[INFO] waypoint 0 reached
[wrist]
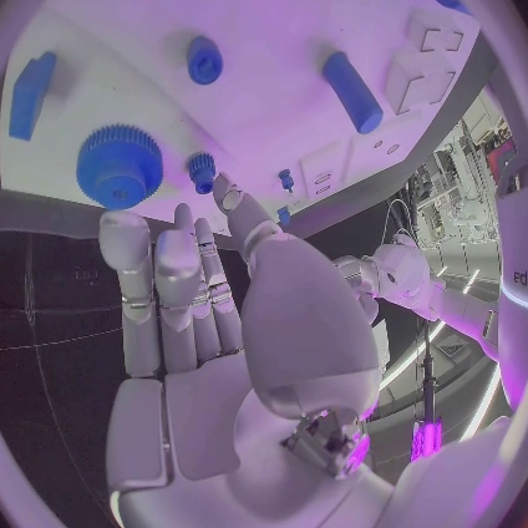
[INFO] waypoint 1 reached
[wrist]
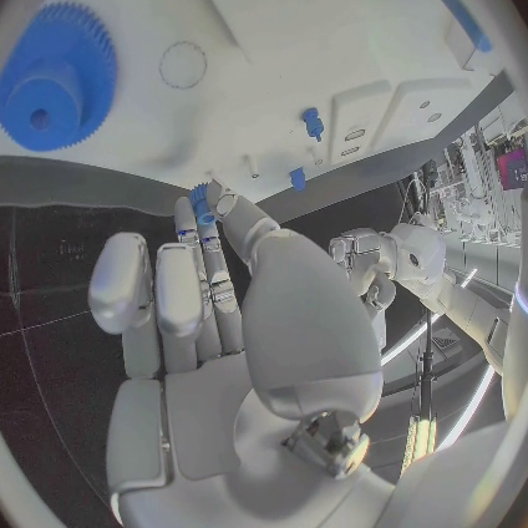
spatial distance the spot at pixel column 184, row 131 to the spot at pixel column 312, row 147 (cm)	15
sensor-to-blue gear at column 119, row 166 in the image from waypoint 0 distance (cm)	7
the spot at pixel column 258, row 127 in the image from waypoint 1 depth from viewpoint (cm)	12
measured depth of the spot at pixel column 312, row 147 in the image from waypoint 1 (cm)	18
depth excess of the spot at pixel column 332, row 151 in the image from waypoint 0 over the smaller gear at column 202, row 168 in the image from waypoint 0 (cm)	6
